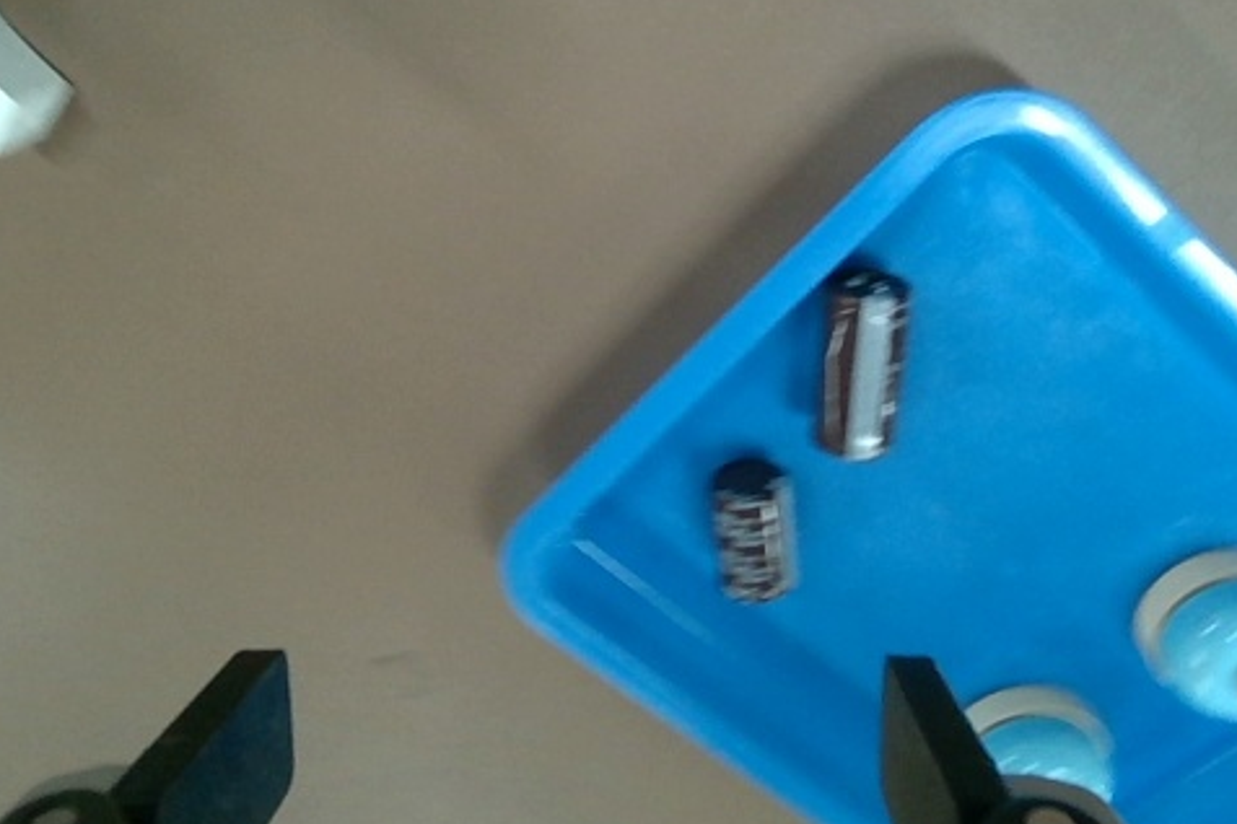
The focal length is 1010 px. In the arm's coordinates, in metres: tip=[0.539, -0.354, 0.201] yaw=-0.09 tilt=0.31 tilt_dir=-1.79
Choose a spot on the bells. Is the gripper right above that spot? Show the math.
Bells: at (1230, 638)
Spot straight below the gripper: (640, 279)
Offset right in the picture ~ 0.218 m
Offset up in the picture ~ -0.131 m
Picture right, in the arm's axes = (cos(yaw), sin(yaw)) = (cos(-0.09), sin(-0.09)) = (0.996, -0.090)
Picture up, in the arm's axes = (-sin(yaw), cos(yaw)) = (0.090, 0.996)
Move = offset right * picture right + offset up * picture up = 0.218 * (0.996, -0.090) + (-0.131) * (0.090, 0.996) = (0.205, -0.150) m
New position = tip + move = (0.539, -0.354) + (0.205, -0.150) = (0.744, -0.504) m
Distance to move = sqrt(0.205**2 + (-0.150)**2) = 0.254 m
Lined up (within 0.02 m)? 0.254 >= 0.02, so no
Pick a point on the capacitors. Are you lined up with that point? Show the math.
Capacitors: at (753, 532)
Spot straight below the gripper: (640, 279)
Offset right in the picture ~ 0.040 m
Offset up in the picture ~ -0.087 m
Picture right, in the arm's axes = (cos(yaw), sin(yaw)) = (cos(-0.09), sin(-0.09)) = (0.996, -0.090)
Picture up, in the arm's axes = (-sin(yaw), cos(yaw)) = (0.090, 0.996)
Move = offset right * picture right + offset up * picture up = 0.040 * (0.996, -0.090) + (-0.087) * (0.090, 0.996) = (0.032, -0.090) m
New position = tip + move = (0.539, -0.354) + (0.032, -0.090) = (0.571, -0.444) m
Distance to move = sqrt(0.032**2 + (-0.090)**2) = 0.096 m
Lined up (within 0.02 m)? 0.096 >= 0.02, so no
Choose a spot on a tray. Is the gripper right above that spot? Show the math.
Tray: at (1033, 475)
Spot straight below the gripper: (640, 279)
Offset right in the picture ~ 0.148 m
Offset up in the picture ~ -0.079 m
Picture right, in the arm's axes = (cos(yaw), sin(yaw)) = (cos(-0.09), sin(-0.09)) = (0.996, -0.090)
Picture up, in the arm's axes = (-sin(yaw), cos(yaw)) = (0.090, 0.996)
Move = offset right * picture right + offset up * picture up = 0.148 * (0.996, -0.090) + (-0.079) * (0.090, 0.996) = (0.140, -0.092) m
New position = tip + move = (0.539, -0.354) + (0.140, -0.092) = (0.679, -0.446) m
Distance to move = sqrt(0.140**2 + (-0.092)**2) = 0.168 m
Lined up (within 0.02 m)? 0.168 >= 0.02, so no
